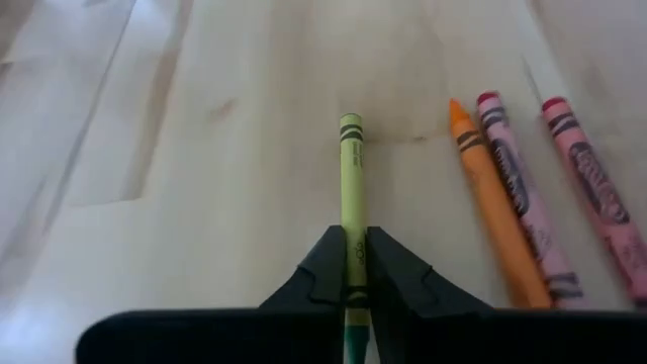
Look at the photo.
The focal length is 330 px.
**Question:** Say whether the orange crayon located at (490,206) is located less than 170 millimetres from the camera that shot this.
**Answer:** Yes.

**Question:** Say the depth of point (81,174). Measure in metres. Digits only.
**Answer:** 0.153

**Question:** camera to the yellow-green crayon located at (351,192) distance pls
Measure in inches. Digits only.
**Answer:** 4.3

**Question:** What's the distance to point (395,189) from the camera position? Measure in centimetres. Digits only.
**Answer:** 12.0

